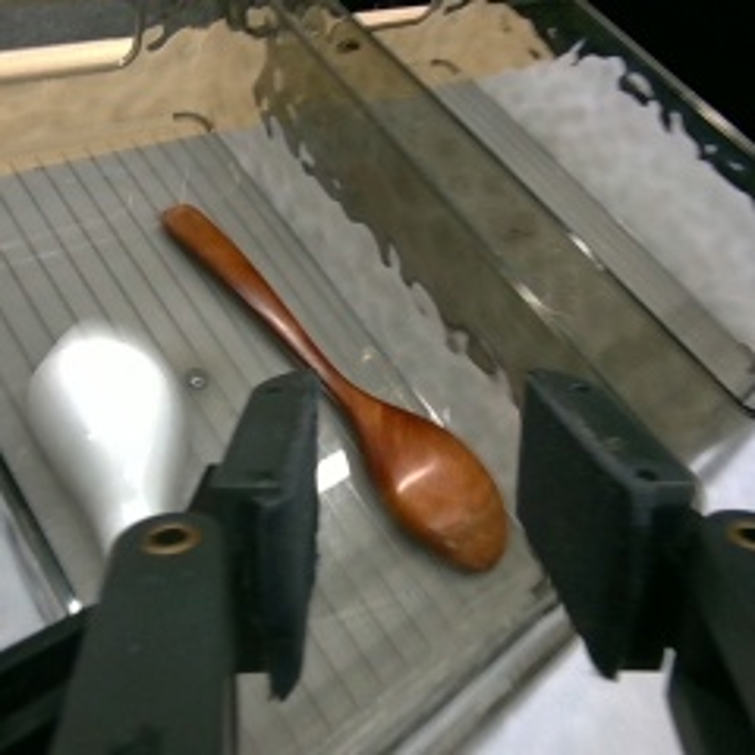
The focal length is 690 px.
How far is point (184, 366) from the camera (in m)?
0.24
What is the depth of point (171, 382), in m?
0.23
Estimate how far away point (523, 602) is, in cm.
23.8
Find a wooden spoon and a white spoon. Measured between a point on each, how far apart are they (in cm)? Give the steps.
Wooden spoon: pixel (360, 413), depth ≈ 24.5 cm
White spoon: pixel (108, 426), depth ≈ 20.5 cm
Gap in the image plane ≈ 7.5 cm
Depth gap = 24.5 - 20.5 = 4.0 cm
Total distance = √(gap in the image plane² + depth gap²) = √(7.5² + 4.0²) = 8.5 cm
